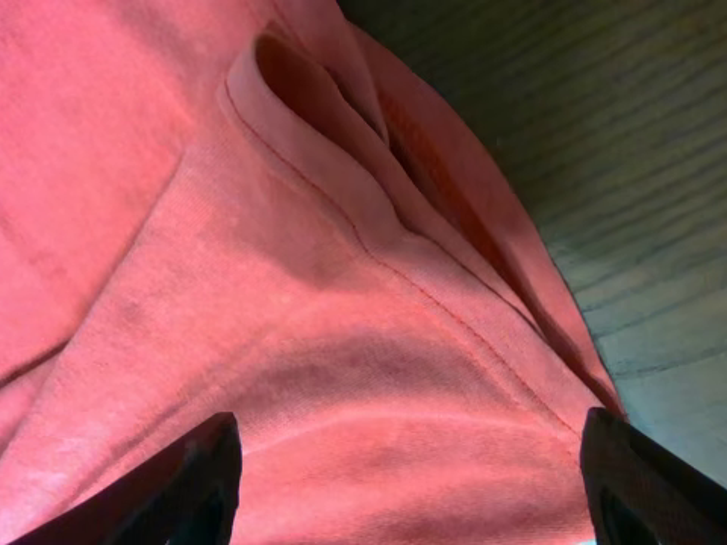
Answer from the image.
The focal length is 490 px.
Which has the lower depth value, the spot at pixel (15, 445) or the spot at pixel (280, 276)?
spot at pixel (280, 276)

How far is the spot at pixel (155, 471) from me, looking through this camera (centimeters)? Number only.
7.2

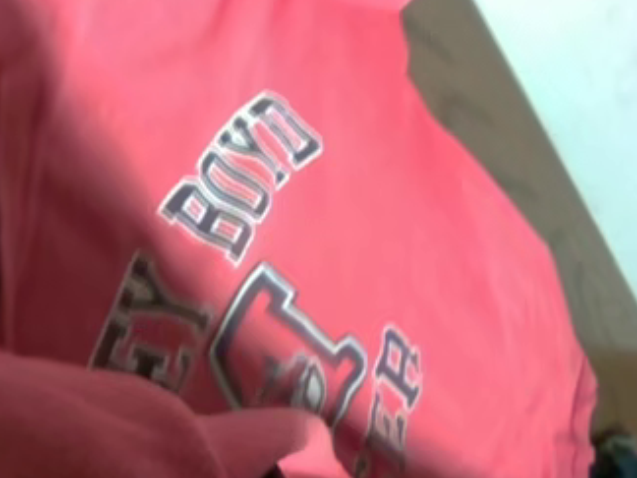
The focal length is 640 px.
Which has the lower depth value, the spot at pixel (433, 362) or the spot at pixel (258, 16)?
spot at pixel (258, 16)

How far is the spot at pixel (447, 32) from me, looking through this camera (centimeters)? Number only.
46.1

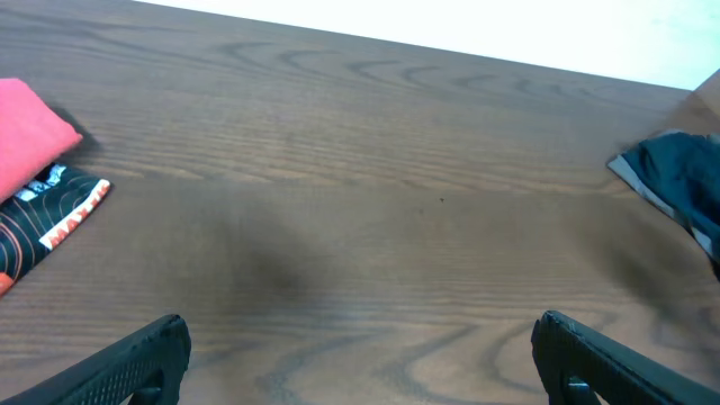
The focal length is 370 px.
Which has the lower depth value, the spot at pixel (204, 70) or the spot at pixel (546, 362)?
spot at pixel (546, 362)

How far is the spot at pixel (378, 30) from me, looking through this camera (centimeters)? Number only.
65.5

